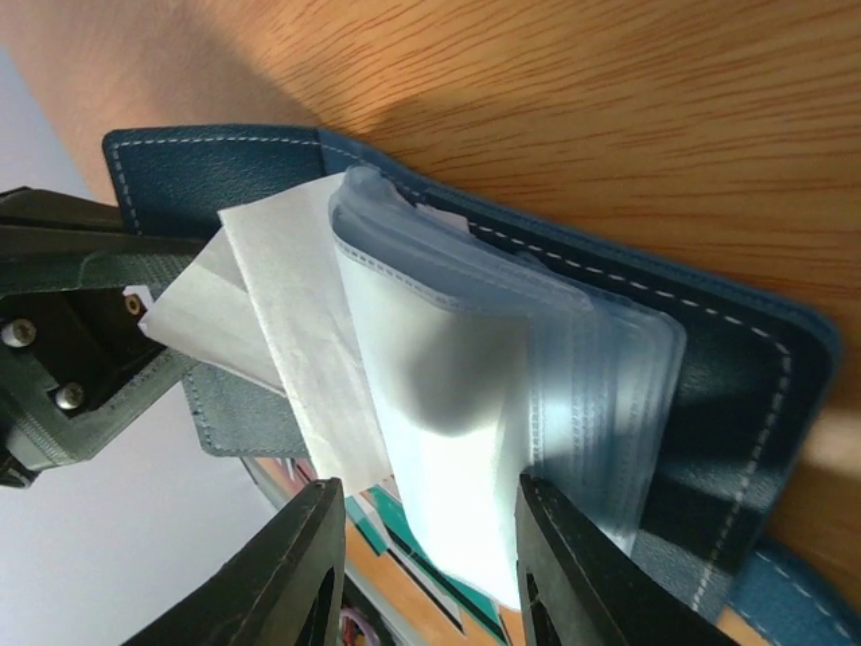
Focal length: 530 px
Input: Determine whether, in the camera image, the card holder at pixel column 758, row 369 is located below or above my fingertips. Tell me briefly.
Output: The card holder at pixel column 758, row 369 appears above the fingertips in the camera image.
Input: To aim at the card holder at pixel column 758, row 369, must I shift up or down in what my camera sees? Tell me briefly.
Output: Up, as the camera sees it.
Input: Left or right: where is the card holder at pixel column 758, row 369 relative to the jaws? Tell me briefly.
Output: Right, judging by the image.
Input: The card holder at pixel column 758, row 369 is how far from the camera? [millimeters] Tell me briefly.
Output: Roughly 61 mm.
